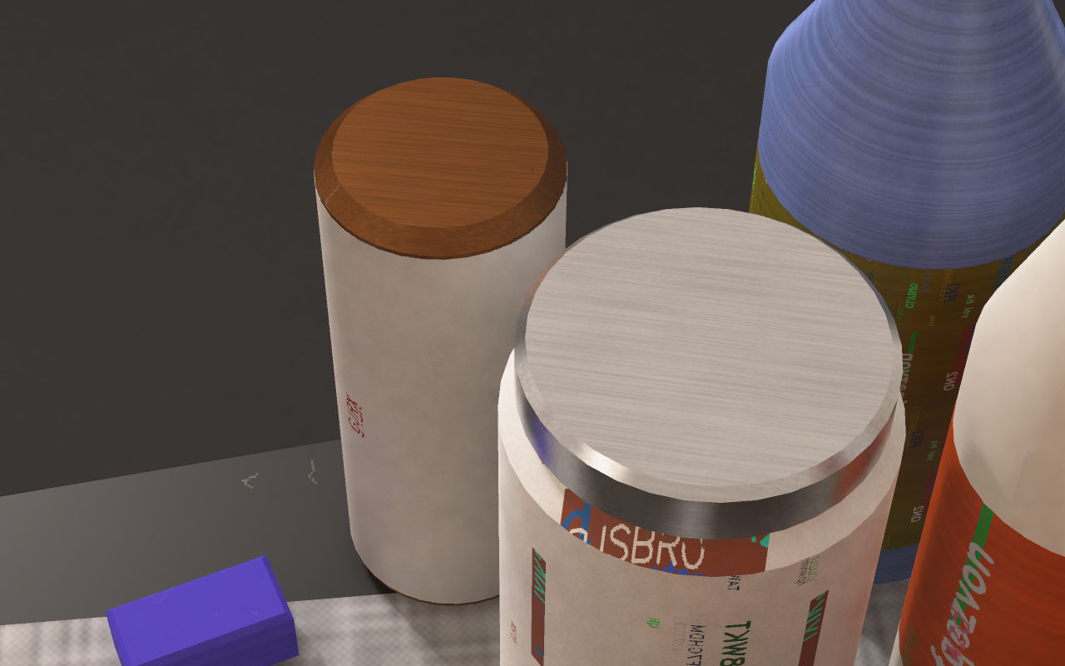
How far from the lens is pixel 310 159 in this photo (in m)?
1.490

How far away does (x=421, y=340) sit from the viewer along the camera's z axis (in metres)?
0.433

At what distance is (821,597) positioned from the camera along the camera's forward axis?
38.3 cm

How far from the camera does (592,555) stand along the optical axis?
0.372 metres

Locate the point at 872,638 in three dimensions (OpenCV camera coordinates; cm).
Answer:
(8.4, 7.5, 50.7)

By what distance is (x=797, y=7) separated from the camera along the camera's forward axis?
5.265 ft

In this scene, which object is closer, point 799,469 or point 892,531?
point 799,469

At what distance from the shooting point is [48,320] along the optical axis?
1.387 m

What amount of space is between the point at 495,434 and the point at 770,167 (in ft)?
0.280

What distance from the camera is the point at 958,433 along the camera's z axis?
1.308 ft

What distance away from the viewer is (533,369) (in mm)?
371

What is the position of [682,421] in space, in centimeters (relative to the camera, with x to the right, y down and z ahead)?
(2.7, 1.6, 36.3)

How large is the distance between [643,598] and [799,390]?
4.8 cm

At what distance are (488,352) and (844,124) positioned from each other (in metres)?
0.089

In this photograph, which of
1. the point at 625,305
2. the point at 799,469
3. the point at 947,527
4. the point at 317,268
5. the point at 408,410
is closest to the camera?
the point at 799,469

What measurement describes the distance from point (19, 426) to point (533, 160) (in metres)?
0.965

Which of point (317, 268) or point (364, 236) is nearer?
point (364, 236)
